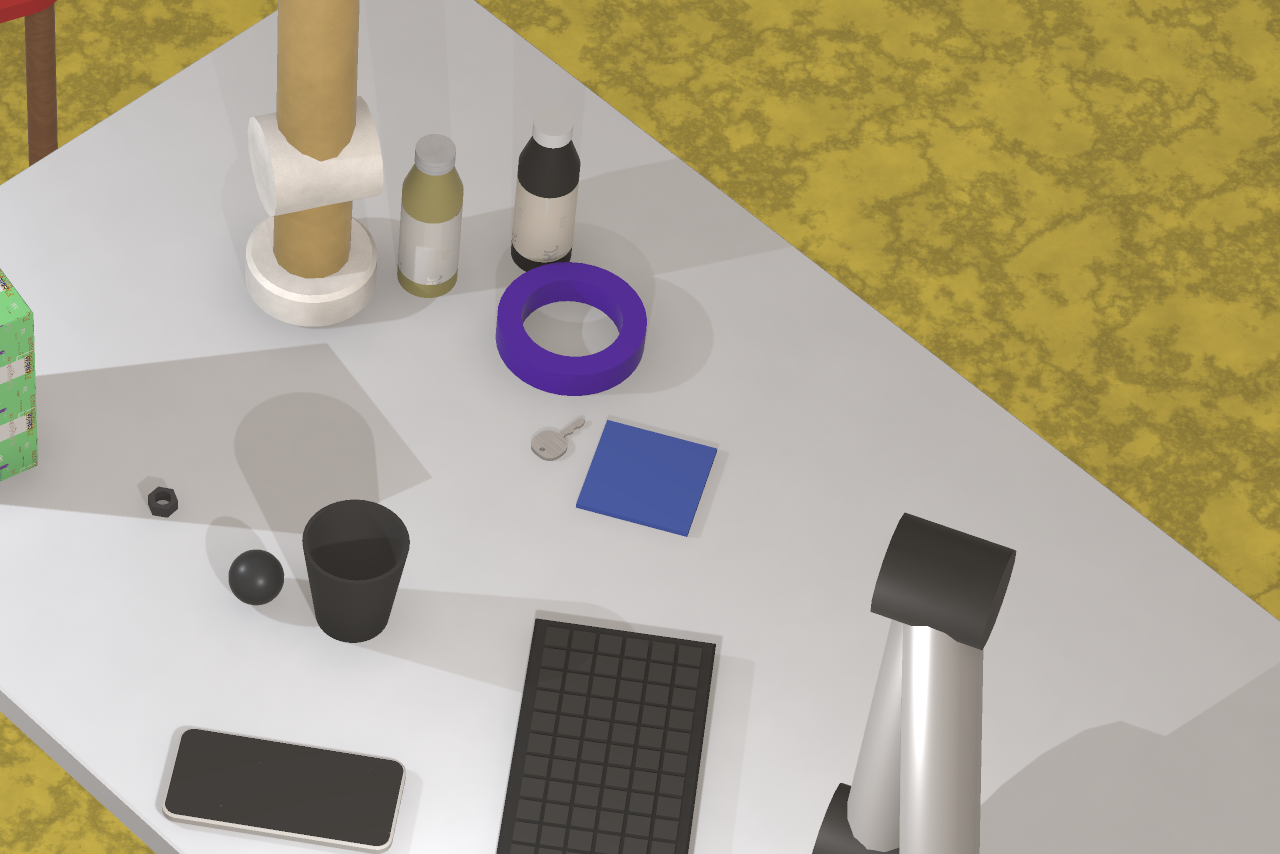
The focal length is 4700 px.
Relative to the camera, the bottle @ (546,192) sits at a depth of 3.51 metres.
The depth of the key @ (553,442) is 3.47 metres.
The estimated depth of the nut @ (163,508) from the camera is 3.39 metres.
